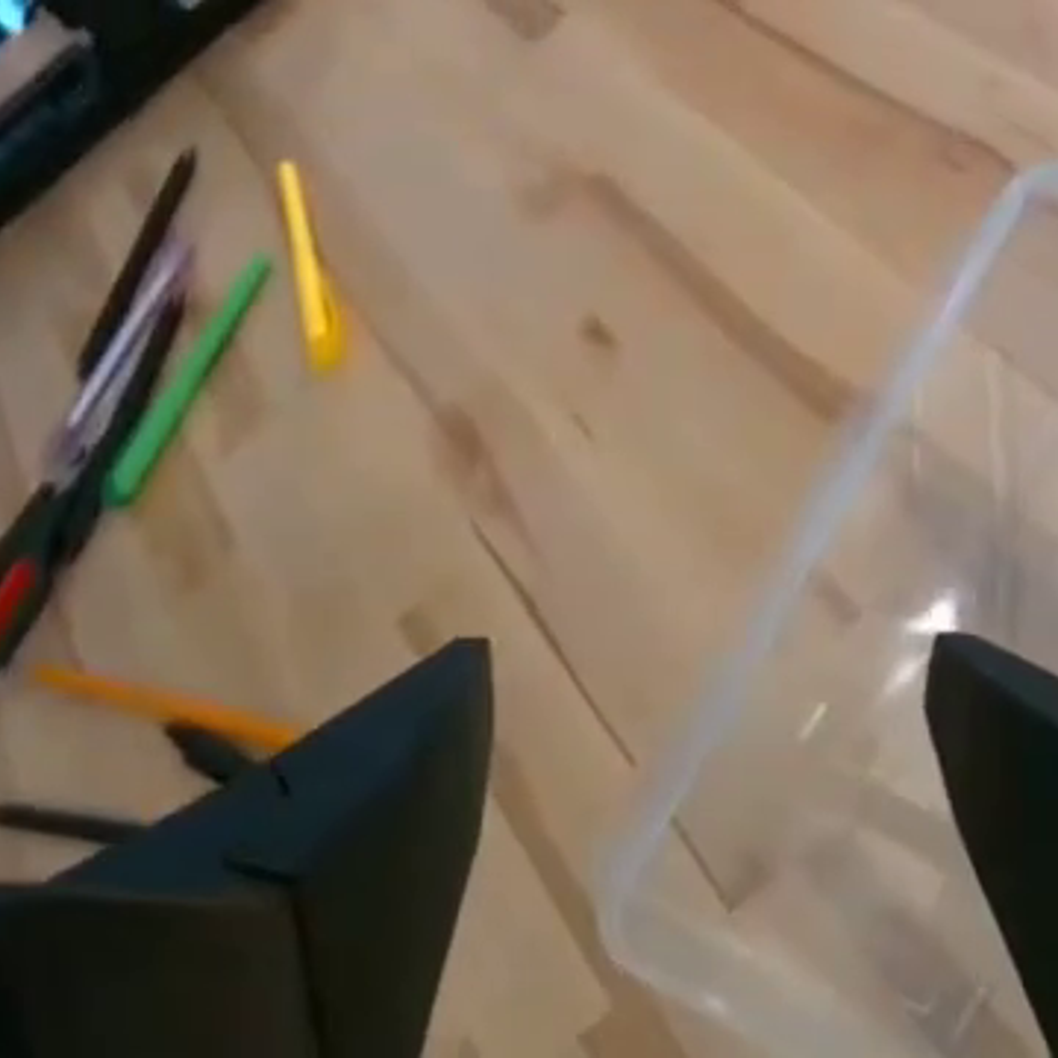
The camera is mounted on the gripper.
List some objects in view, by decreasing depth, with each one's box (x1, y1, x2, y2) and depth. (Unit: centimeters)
- black pen: [76, 147, 197, 379], 51.1 cm
- green marker: [106, 256, 270, 508], 44.6 cm
- yellow utility knife: [276, 162, 344, 370], 43.5 cm
- orange pencil: [32, 664, 303, 752], 38.1 cm

